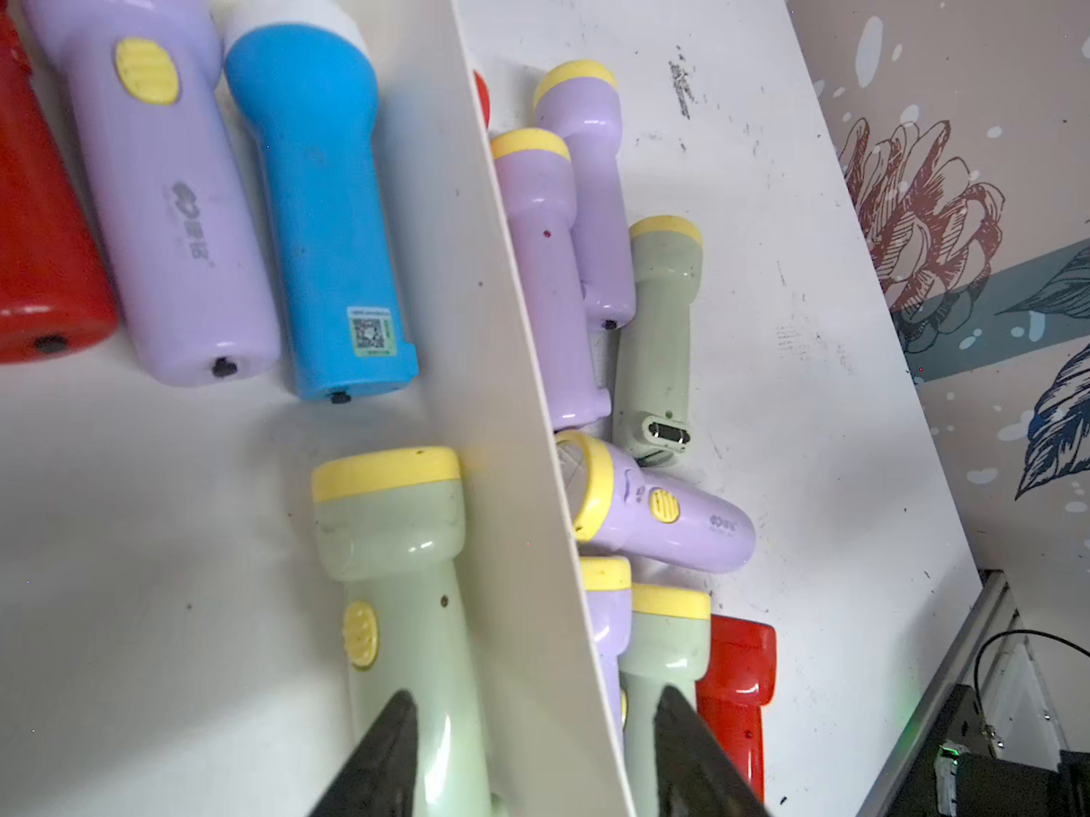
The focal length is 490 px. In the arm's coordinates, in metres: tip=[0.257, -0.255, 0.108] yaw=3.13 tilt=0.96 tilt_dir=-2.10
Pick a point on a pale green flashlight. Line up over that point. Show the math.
Pale green flashlight: pixel (402, 578)
Spot straight below the gripper: (419, 675)
Offset right in the picture ≈ -0.008 m
Offset up in the picture ≈ 0.024 m
Picture right, in the arm's axes = (cos(yaw), sin(yaw)) = (cos(3.13), sin(3.13)) = (-1.000, 0.012)
Picture up, in the arm's axes = (-sin(yaw), cos(yaw)) = (-0.012, -1.000)
Move = offset right × picture right + offset up × picture up = -0.008 × (-1.000, 0.012) + 0.024 × (-0.012, -1.000) = (0.008, -0.024) m
Target = tip + move = (0.257, -0.255) + (0.008, -0.024) = (0.265, -0.279) m
Length of the move = √(0.008² + (-0.024)²) = 0.025 m
Lined up already (within 0.02 m)? 0.025 ≥ 0.02, so no
